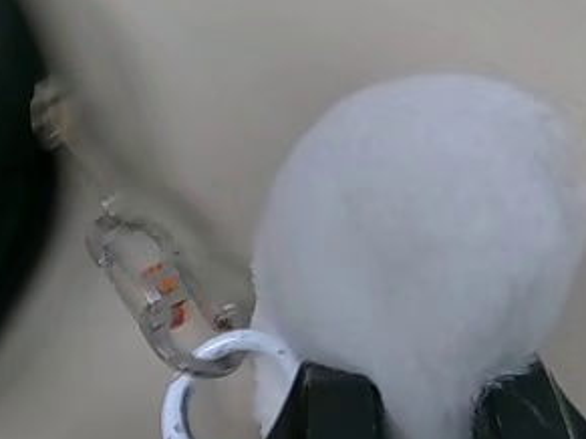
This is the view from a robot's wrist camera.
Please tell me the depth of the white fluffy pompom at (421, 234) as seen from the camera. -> Looks like 3 in.
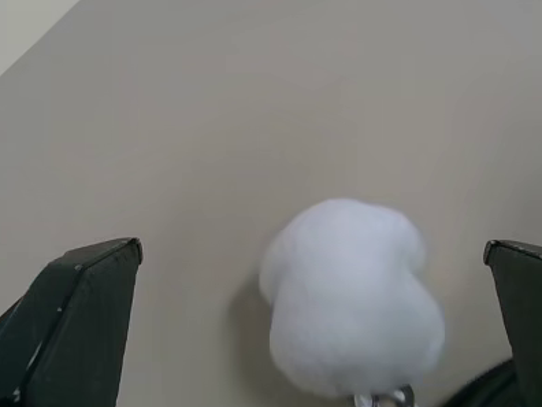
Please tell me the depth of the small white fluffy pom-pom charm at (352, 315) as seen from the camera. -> Looks like 6 in.
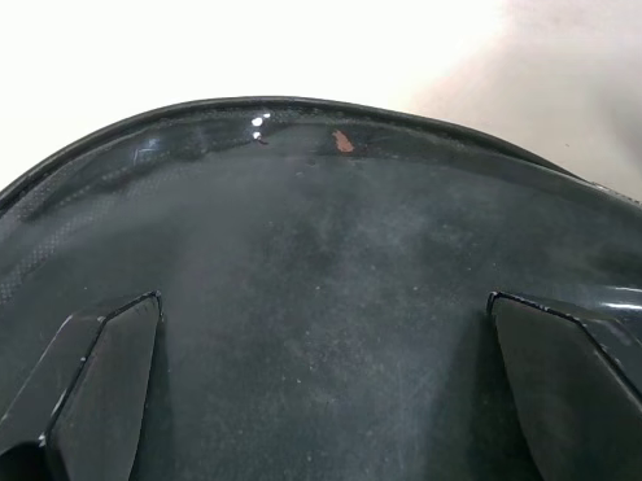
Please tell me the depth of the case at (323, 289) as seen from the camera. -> Looks like 4 in.
